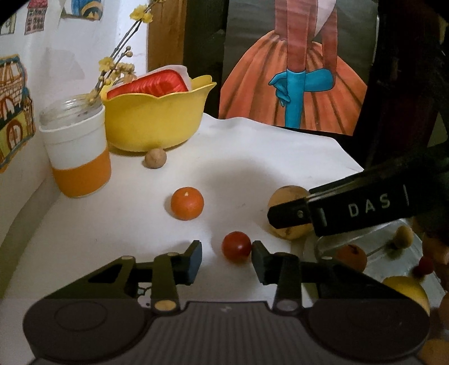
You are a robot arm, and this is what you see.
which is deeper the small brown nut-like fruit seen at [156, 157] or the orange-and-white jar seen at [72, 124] the small brown nut-like fruit
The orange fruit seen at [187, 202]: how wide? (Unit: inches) 1.2 in
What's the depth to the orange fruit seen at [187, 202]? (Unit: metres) 0.189 m
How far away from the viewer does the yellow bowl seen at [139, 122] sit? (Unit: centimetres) 23.5 cm
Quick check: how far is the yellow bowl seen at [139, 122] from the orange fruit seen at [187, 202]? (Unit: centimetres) 13.1 cm
